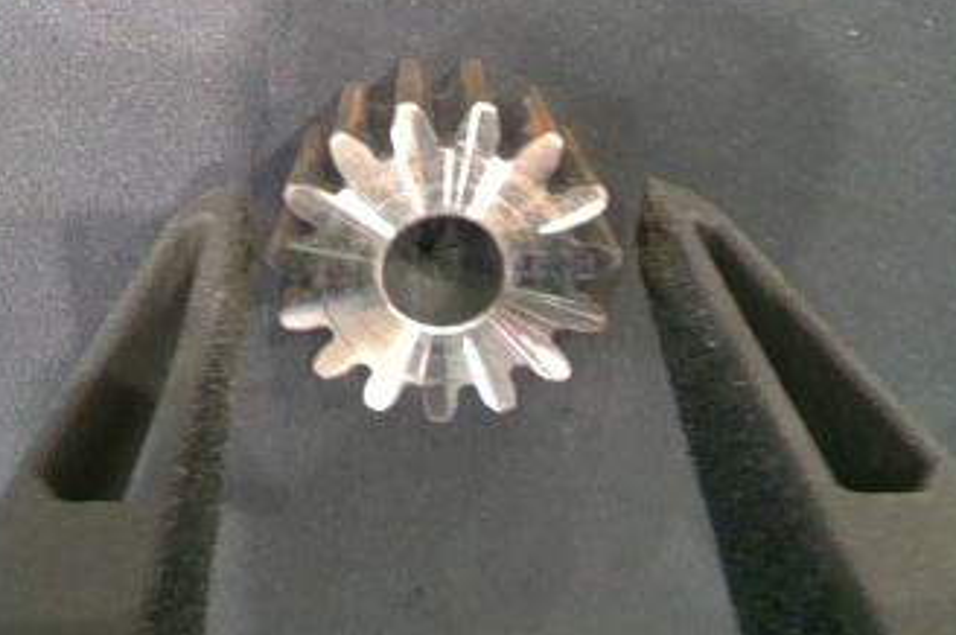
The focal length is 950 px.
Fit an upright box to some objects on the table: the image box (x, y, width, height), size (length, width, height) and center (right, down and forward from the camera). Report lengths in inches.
silver metal gear: [271, 58, 350, 364], [1.5, 1.5, 1.2], [-0.2, -0.5, 4.8] in

